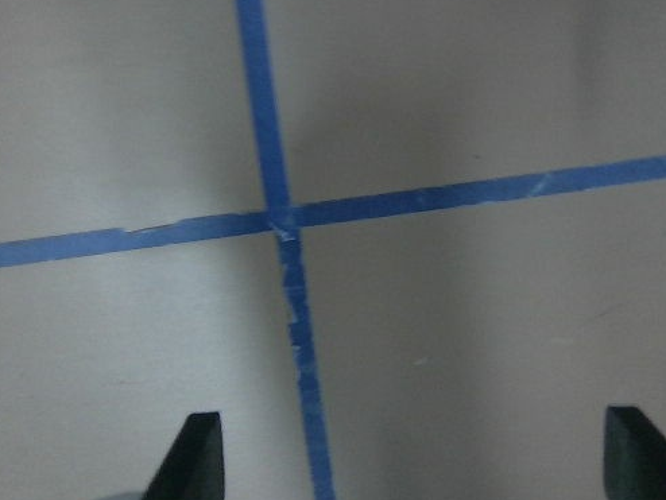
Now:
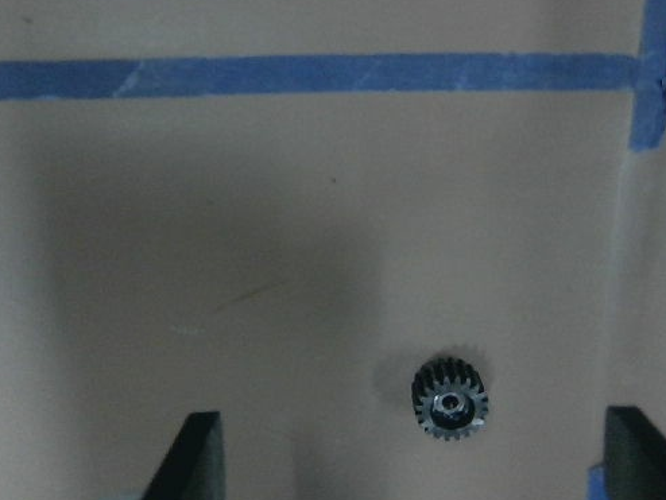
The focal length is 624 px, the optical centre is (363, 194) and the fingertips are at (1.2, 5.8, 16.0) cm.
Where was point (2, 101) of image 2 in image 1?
[456, 207]
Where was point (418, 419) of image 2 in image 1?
out of view
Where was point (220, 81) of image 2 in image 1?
[597, 179]
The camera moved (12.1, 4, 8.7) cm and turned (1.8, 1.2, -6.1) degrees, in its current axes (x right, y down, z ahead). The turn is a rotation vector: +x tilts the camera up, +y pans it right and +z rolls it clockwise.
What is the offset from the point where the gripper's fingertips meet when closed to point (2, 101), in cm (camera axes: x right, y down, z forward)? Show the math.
In image 1: (456, 207)
Lens distortion: small
Corrected for the turn = (456, 207) rotated by (-1.8, -1.2, 6.1) degrees = (440, 236)
Parallax in x = 440 - 2 = 438 px
Pixels from centre = 440 - 363 = 77 px
Depth = (focal length * move right - pixels from centre * move ahead) / parallax = (624 * 12.1 - 77 * 8.7) / 438 = (7550.4 - 669.9) / 438 = 6880.5 / 438 = 15.7 cm
Right of the camera = (x - centre x) * depth / focal length = (2 - 363) * 15.7 / 624 = -9.1 cm
Down from the camera = (y - centre y) * depth / focal length = (101 - 194) * 15.7 / 624 = -2.3 cm
Offset = (right, down, depth) - fingertips = (-9.1, -2.3, 15.7) - (1.2, 5.8, 16.0) = (-10.3, -8.1, -0.3) cm
Is that point where the fingertips would close? no
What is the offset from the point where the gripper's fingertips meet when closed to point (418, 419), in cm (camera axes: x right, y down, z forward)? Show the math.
In image 1: out of view, so can't triangulate
Depth ≈ 18.3 cm
Right of the camera = (x - centre x) * depth / focal length = (418 - 363) * 18.3 / 624 = 1.6 cm
Down from the camera = (y - centre y) * depth / focal length = (419 - 194) * 18.3 / 624 = 6.6 cm
Offset = (right, down, depth) - fingertips = (1.6, 6.6, 18.3) - (1.2, 5.8, 16.0) = (0.4, 0.8, 2.3) cm
Is that point where the fingertips would close? no
